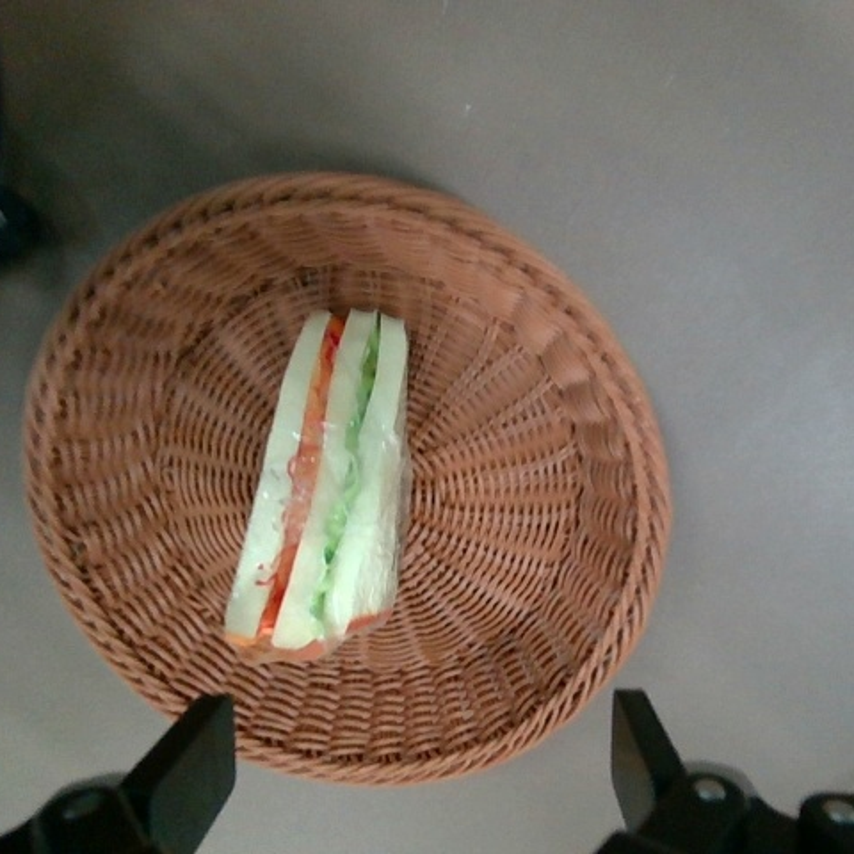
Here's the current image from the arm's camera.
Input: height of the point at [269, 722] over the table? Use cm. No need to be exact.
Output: 5 cm
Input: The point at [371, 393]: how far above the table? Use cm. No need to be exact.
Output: 6 cm
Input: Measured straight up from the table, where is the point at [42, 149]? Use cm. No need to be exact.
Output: 0 cm
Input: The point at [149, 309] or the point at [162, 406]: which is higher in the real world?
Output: the point at [149, 309]
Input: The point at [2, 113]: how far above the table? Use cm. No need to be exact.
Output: 0 cm
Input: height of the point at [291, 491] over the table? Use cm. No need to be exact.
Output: 10 cm
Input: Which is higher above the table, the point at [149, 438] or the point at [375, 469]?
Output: the point at [375, 469]
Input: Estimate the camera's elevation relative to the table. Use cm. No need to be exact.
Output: 34 cm
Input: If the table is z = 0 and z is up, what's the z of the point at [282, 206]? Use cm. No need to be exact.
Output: 6 cm
